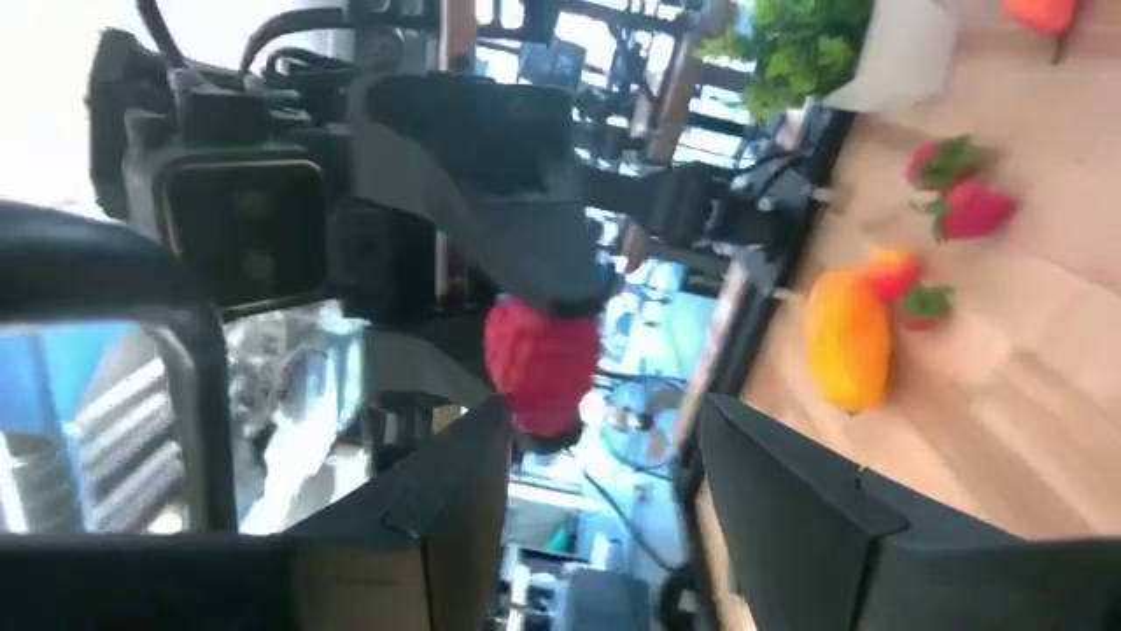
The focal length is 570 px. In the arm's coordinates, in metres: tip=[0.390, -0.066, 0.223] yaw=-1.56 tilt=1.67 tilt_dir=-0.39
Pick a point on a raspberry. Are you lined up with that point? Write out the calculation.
Raspberry: at (540, 358)
Going straight down, the gripper lands at: (616, 419)
Offset right in the image: about 0.008 m (measured parallel to the ground, though from here the point appears left of the landing spot)
Offset up in the image: about -0.009 m (measured parallel to the ground, though from here the point appears above the landing spot)
Image right, in the arm's axes = (cos(yaw), sin(yaw)) = (cos(-1.56), sin(-1.56)) = (0.011, -1.000)
Image up, in the arm's axes = (-sin(yaw), cos(yaw)) = (1.000, 0.011)
Move = offset right * image right + offset up * image up = 0.008 * (0.011, -1.000) + (-0.009) * (1.000, 0.011) = (-0.009, -0.008) m
Target = tip + move = (0.390, -0.066) + (-0.009, -0.008) = (0.381, -0.074) m
Length of the move = sqrt((-0.009)^2 + (-0.008)^2) = 0.012 m
Lined up (within 0.02 m)? 0.012 < 0.02, so yes
